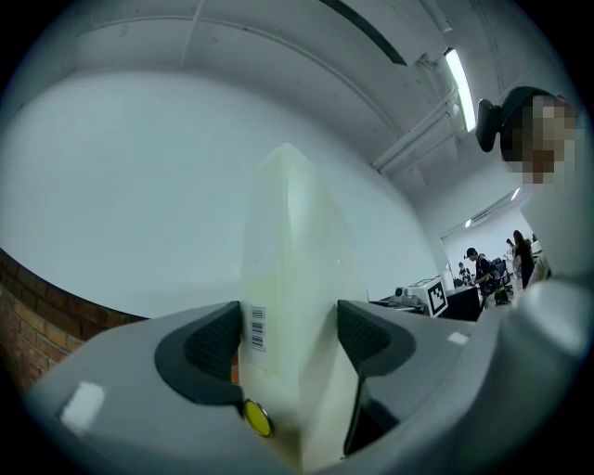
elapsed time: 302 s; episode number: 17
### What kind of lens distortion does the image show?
Strong fisheye distortion with dark corners

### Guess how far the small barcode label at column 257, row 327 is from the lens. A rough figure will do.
Around 3 inches.

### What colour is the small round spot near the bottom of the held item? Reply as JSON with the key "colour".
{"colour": "yellow"}

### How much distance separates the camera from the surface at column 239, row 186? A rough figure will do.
Around 15 inches.

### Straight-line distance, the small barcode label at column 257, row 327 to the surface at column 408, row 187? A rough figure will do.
Around 134 inches.

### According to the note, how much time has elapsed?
The elapsed time is 302 s.

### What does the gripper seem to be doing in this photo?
Holding a pale, translucent item

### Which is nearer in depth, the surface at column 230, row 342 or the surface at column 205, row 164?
The surface at column 230, row 342.

